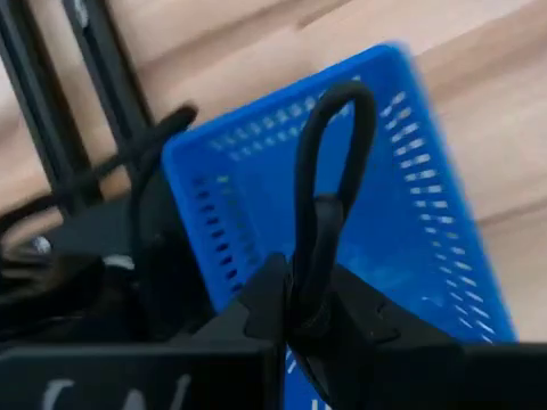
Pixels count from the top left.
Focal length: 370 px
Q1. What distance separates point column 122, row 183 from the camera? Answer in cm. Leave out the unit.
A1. 23.7

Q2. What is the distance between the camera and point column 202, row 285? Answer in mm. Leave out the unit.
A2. 207

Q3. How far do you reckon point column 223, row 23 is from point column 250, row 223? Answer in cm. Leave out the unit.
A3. 12.0

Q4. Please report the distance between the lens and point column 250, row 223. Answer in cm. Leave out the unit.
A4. 21.9

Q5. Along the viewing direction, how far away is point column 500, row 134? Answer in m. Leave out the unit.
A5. 0.192

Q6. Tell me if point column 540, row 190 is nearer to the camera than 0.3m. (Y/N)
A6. Y

